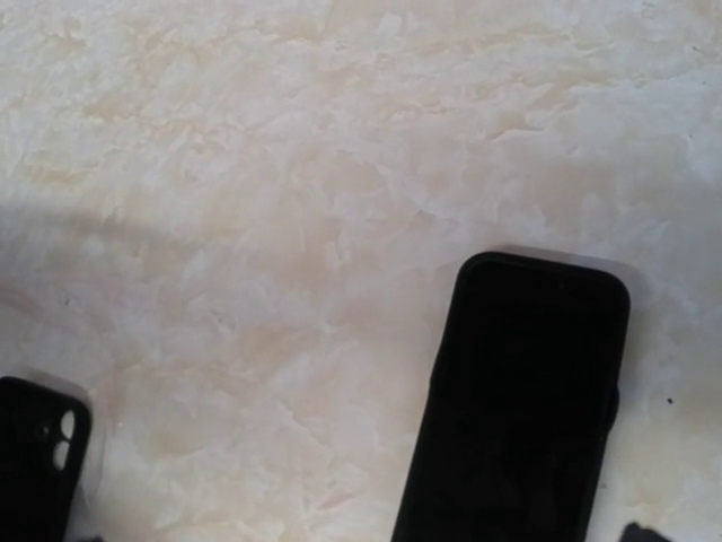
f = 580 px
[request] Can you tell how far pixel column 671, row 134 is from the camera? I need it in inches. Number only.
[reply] 10.0
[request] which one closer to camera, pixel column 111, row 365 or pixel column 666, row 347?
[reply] pixel column 666, row 347
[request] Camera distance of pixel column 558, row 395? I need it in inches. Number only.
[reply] 9.0
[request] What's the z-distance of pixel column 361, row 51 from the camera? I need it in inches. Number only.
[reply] 12.4
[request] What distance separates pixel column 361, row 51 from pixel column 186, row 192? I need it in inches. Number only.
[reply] 5.0
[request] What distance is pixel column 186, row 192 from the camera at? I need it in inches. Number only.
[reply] 12.6
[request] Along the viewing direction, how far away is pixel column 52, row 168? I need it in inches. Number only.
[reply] 14.2
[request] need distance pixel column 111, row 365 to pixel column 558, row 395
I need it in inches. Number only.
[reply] 9.1
